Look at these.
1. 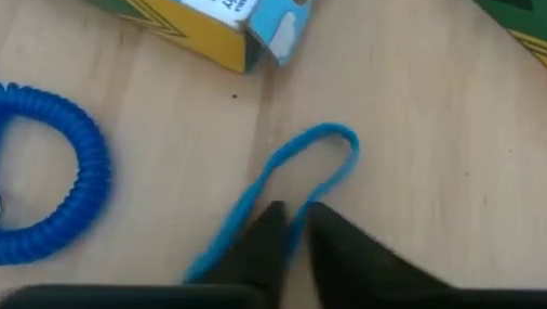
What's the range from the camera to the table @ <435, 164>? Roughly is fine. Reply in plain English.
Estimated at 12 centimeters.
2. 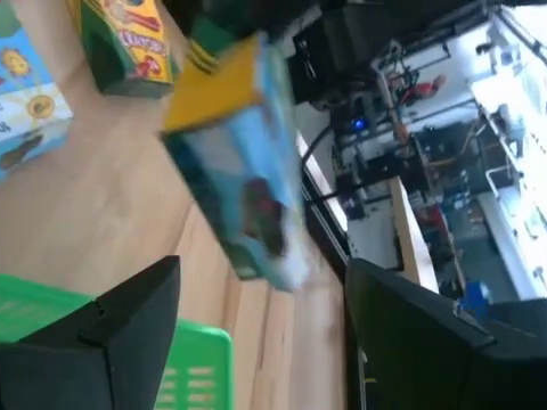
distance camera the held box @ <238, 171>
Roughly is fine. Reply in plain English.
That's 10 centimeters.
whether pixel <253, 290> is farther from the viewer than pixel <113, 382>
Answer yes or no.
yes
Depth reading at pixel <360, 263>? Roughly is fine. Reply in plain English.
It's about 10 centimeters away.
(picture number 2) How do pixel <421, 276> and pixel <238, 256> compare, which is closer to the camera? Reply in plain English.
Pixel <238, 256>, I think.
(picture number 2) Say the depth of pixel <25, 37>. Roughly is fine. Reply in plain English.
The depth is 18 centimeters.
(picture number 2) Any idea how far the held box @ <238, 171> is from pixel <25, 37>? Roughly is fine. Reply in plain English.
Estimated: 16 centimeters.
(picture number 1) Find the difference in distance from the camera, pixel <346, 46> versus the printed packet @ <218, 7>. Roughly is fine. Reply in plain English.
Looks like 3 centimeters.
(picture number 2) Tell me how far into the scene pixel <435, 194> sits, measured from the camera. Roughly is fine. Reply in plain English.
436 centimeters.
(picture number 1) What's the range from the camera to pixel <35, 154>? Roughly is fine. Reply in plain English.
It's about 11 centimeters away.
